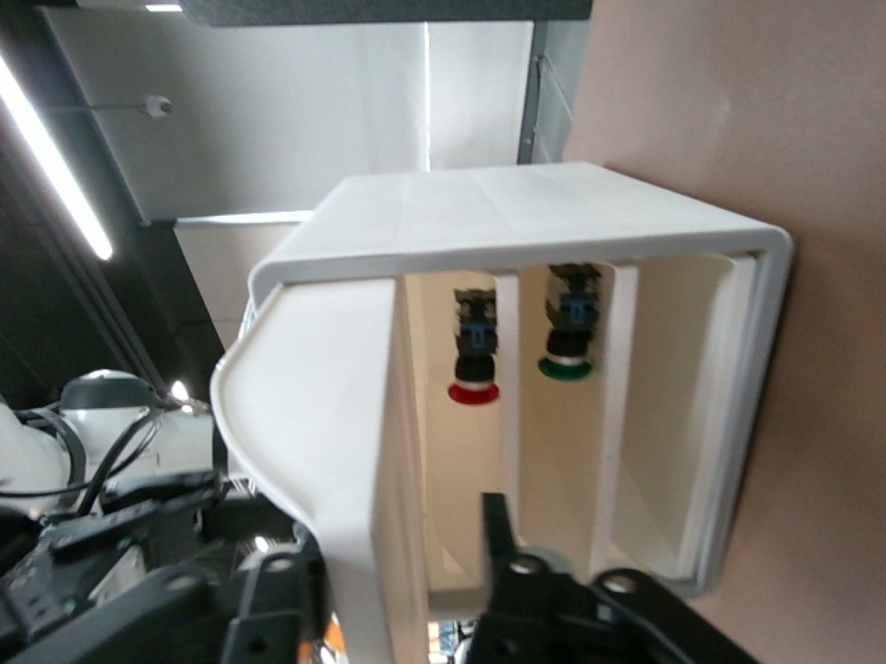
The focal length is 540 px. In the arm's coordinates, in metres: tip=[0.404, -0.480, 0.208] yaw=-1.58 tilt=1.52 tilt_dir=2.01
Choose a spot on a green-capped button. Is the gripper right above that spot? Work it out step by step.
Green-capped button: at (566, 332)
Where the gripper would land: (413, 540)
Offset right in the picture ≈ -0.205 m, after correcting for the viewing angle (in raw pixels, the point is right of the landing spot)
Offset up in the picture ≈ -0.050 m, after correcting for the viewing angle (in raw pixels, the point is above the landing spot)
Picture right, in the arm's axes = (cos(yaw), sin(yaw)) = (cos(-1.58), sin(-1.58)) = (-0.009, -1.000)
Picture up, in the arm's axes = (-sin(yaw), cos(yaw)) = (1.000, -0.009)
Move = offset right × picture right + offset up × picture up = -0.205 × (-0.009, -1.000) + (-0.050) × (1.000, -0.009) = (-0.048, 0.205) m
Target = tip + move = (0.404, -0.480) + (-0.048, 0.205) = (0.356, -0.275) m
Length of the move = √((-0.048)² + 0.205²) = 0.211 m
Lined up (within 0.02 m)? 0.211 ≥ 0.02, so no
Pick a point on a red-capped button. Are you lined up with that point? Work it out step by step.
Red-capped button: at (471, 364)
Where the gripper would land: (413, 540)
Offset right in the picture ≈ -0.201 m, after correcting for the viewing angle (in raw pixels, the point is right of the landing spot)
Offset up in the picture ≈ -0.069 m, after correcting for the viewing angle (in raw pixels, the point is above the landing spot)
Picture right, in the arm's axes = (cos(yaw), sin(yaw)) = (cos(-1.58), sin(-1.58)) = (-0.009, -1.000)
Picture up, in the arm's axes = (-sin(yaw), cos(yaw)) = (1.000, -0.009)
Move = offset right × picture right + offset up × picture up = -0.201 × (-0.009, -1.000) + (-0.069) × (1.000, -0.009) = (-0.067, 0.202) m
Target = tip + move = (0.404, -0.480) + (-0.067, 0.202) = (0.337, -0.278) m
Length of the move = √((-0.067)² + 0.202²) = 0.213 m
Lined up (within 0.02 m)? 0.213 ≥ 0.02, so no
